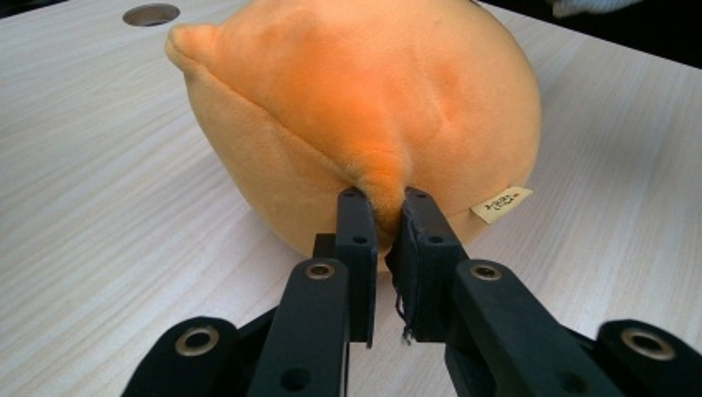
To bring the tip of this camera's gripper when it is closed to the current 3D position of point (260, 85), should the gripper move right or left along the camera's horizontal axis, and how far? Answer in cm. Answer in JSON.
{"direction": "left", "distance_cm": 3.4}

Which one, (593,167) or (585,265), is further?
(593,167)

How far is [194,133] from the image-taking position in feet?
0.74

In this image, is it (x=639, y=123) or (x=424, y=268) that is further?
(x=639, y=123)

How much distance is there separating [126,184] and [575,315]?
23.5 cm

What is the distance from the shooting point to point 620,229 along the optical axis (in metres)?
0.19

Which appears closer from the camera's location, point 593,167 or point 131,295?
point 131,295

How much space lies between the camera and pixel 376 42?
93 mm

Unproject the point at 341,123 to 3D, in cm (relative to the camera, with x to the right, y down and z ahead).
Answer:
(-0.2, -1.9, 8.9)

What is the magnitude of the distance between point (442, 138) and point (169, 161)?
17.5cm

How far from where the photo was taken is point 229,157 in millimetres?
117

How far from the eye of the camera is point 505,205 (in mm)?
103

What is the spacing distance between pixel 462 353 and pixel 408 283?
0.02 meters

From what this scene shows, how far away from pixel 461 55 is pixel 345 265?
0.217 ft

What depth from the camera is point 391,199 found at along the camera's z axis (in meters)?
0.09

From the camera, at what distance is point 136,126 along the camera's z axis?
22.8 cm

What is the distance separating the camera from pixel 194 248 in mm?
173

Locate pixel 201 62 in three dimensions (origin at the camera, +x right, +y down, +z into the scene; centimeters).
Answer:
(-4.4, -4.0, 10.4)

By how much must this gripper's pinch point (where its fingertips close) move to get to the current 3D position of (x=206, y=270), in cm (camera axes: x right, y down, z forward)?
(-7.7, 2.6, 5.2)

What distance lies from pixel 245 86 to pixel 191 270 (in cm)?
10.2

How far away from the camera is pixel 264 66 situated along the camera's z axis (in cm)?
9.6

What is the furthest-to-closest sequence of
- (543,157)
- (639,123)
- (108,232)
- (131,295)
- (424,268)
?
(639,123) > (543,157) > (108,232) > (131,295) > (424,268)

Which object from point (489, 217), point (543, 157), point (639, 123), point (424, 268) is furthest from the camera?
point (639, 123)

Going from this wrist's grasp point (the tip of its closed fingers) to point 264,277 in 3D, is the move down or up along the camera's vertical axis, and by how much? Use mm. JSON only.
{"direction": "down", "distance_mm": 28}

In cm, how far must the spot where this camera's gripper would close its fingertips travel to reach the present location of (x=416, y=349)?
6.6

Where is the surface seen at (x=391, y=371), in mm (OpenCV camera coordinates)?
(16, 68, 142)

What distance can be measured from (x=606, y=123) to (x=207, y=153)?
271mm
